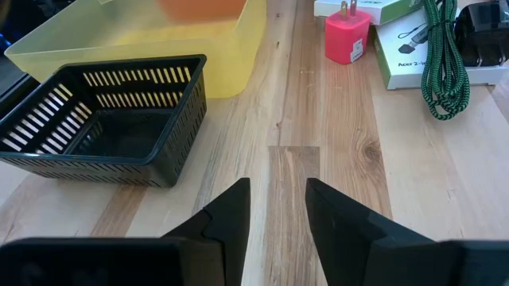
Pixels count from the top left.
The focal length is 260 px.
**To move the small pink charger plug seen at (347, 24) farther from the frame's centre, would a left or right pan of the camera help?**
left

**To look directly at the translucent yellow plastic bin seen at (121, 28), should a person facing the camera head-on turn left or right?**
right

